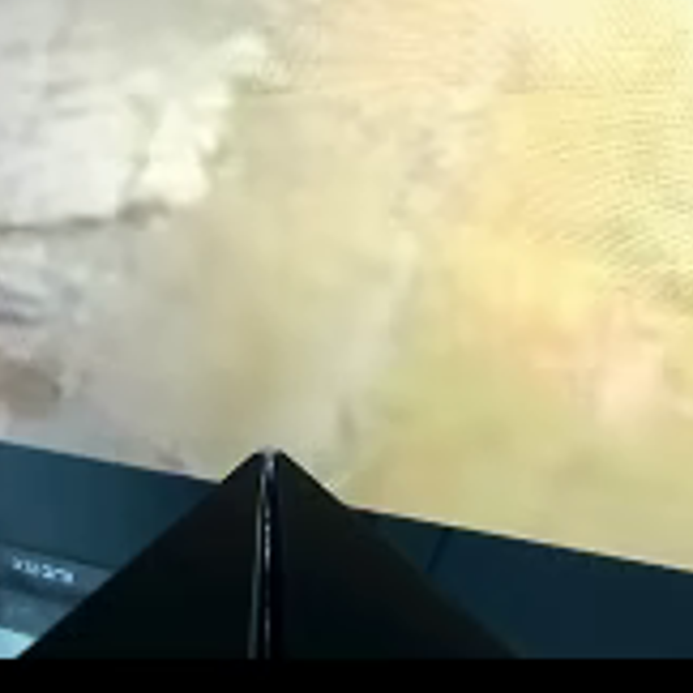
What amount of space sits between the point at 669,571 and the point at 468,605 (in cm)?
6.5

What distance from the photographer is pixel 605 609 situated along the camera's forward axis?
32.0 cm

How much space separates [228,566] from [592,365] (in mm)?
193

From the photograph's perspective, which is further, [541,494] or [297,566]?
[541,494]

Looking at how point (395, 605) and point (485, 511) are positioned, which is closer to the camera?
point (395, 605)

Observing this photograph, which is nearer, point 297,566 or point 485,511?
point 297,566

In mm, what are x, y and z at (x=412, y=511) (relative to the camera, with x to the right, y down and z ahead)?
(22, 56, 339)

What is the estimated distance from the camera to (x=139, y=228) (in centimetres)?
36.3

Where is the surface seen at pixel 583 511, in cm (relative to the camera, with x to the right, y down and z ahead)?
(7.5, 5.2, 31.8)

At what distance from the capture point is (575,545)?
0.320m

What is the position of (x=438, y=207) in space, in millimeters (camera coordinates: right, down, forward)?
(29, -45, 320)

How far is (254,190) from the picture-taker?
343 millimetres

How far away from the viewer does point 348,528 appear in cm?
16.0

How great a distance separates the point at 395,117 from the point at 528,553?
0.488ft

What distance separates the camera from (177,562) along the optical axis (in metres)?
0.143

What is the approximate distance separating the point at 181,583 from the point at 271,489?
0.041m

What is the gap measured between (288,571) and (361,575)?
0.052ft

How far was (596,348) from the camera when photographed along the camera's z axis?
12.19 inches

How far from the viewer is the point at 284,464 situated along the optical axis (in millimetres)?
191

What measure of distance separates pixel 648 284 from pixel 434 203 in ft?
0.230

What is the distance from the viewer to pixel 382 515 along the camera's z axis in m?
0.343
